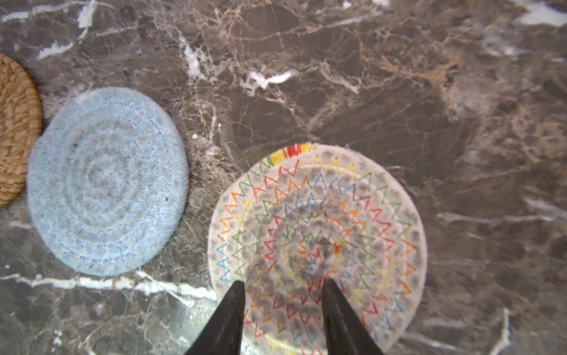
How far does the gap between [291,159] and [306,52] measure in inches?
2.25

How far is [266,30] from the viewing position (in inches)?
4.47

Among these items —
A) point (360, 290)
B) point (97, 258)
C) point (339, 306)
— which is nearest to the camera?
point (339, 306)

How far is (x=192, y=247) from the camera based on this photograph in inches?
4.52

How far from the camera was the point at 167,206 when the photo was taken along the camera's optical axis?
0.111 m

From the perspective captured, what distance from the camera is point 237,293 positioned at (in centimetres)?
8.6

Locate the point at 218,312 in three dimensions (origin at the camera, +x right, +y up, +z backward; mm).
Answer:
(-23, -46, -73)

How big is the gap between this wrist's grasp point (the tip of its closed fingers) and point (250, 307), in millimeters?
21

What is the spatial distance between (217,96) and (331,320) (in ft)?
0.385

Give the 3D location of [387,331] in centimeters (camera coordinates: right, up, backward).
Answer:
(5.1, -6.9, -9.5)

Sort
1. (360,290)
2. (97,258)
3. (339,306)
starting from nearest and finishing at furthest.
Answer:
(339,306)
(360,290)
(97,258)

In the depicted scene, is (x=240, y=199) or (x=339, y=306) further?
(x=240, y=199)

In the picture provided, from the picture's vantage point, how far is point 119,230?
0.116 meters

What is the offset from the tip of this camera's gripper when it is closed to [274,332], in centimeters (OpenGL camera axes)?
(-0.2, -2.2, -0.5)

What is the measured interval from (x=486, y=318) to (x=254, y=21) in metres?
0.184

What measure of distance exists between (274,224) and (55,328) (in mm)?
157

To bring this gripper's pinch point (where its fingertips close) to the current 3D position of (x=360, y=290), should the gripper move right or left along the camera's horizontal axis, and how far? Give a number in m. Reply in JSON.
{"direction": "right", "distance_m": 0.039}

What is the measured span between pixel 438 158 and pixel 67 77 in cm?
22.9

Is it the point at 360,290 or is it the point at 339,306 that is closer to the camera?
the point at 339,306

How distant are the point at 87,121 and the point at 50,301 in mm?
111

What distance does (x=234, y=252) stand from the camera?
105 millimetres

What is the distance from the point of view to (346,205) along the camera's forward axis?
0.097m

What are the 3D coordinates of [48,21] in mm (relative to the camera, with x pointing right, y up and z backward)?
(-159, 100, -136)

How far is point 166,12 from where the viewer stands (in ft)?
0.405

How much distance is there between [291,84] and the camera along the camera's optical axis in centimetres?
11.0

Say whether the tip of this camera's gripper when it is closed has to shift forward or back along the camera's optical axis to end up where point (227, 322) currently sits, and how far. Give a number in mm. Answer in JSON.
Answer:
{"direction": "back", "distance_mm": 24}
